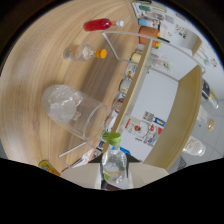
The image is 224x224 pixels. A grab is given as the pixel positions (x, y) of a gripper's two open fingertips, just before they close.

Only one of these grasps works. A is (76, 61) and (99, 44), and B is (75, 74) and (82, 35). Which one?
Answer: A

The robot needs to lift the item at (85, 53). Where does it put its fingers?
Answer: [[78, 65], [98, 42]]

